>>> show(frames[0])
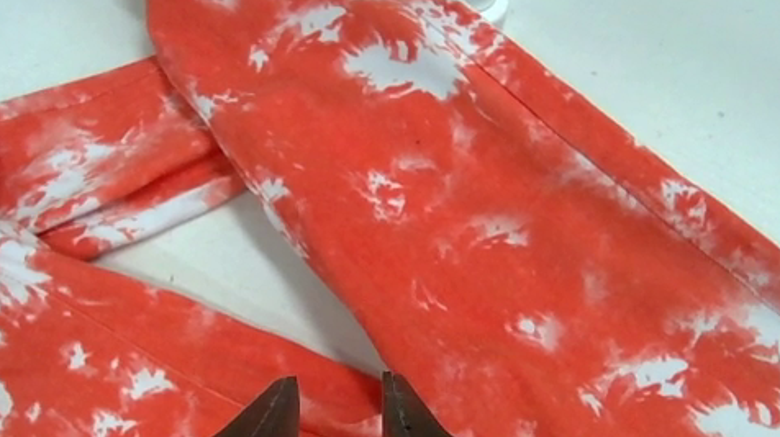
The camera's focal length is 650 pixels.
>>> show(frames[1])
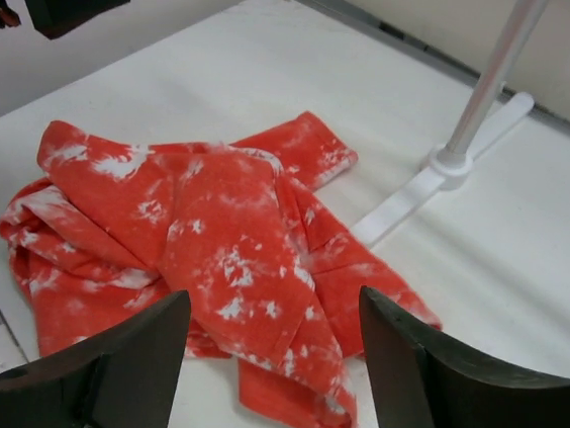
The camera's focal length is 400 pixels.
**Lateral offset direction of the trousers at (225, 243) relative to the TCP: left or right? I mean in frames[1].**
left

